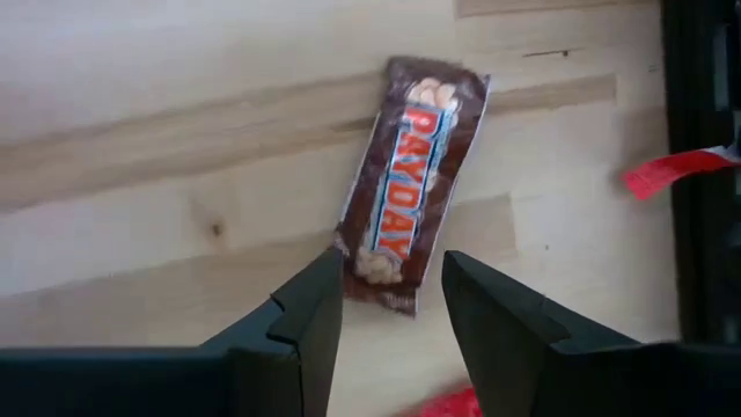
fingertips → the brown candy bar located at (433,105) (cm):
6
